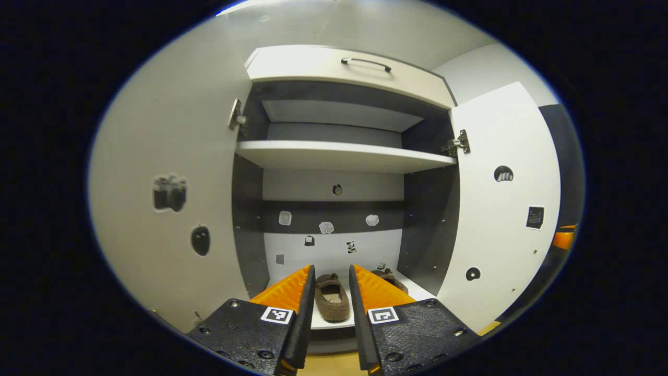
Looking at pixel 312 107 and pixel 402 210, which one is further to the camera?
pixel 402 210

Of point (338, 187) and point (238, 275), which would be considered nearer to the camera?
point (238, 275)

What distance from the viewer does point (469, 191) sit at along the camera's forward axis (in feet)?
0.913

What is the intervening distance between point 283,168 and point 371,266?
48.9cm

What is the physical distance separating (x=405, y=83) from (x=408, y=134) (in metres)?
0.269

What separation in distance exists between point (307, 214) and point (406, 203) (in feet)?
1.126

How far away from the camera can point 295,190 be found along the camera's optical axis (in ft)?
1.660

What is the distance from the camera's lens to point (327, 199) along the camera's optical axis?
522mm

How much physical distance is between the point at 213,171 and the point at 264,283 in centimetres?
41.8

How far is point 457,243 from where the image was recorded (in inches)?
11.68

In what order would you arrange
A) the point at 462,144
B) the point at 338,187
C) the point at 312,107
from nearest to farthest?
the point at 462,144 → the point at 312,107 → the point at 338,187

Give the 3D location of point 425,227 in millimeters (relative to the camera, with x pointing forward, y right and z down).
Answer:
(439, 275, 126)

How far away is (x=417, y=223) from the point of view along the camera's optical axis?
47.8cm

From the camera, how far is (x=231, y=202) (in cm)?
23.1

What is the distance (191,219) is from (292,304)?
0.435ft

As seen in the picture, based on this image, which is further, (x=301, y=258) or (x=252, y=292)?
(x=301, y=258)

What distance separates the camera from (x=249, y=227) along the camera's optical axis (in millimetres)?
342

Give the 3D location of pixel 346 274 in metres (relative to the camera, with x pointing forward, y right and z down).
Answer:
(0.523, 0.044, 0.339)

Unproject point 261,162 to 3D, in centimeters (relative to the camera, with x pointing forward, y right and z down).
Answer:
(36.9, -17.3, -7.7)

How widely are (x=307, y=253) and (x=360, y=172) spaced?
348 mm

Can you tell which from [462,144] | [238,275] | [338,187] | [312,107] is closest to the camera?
[238,275]

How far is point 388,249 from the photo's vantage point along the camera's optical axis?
554mm

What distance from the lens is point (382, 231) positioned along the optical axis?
0.551 metres
